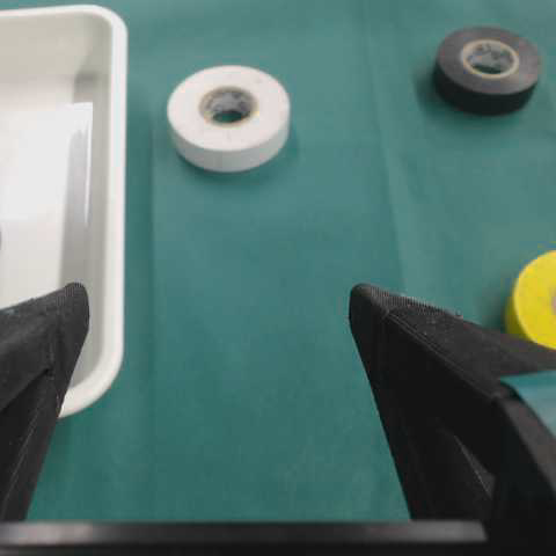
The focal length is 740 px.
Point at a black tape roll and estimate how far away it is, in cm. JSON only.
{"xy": [485, 72], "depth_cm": 47.8}
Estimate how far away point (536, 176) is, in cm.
43.9
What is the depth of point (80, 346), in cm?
16.5
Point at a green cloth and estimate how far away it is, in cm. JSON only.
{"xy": [236, 414], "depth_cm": 36.1}
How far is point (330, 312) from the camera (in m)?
0.391
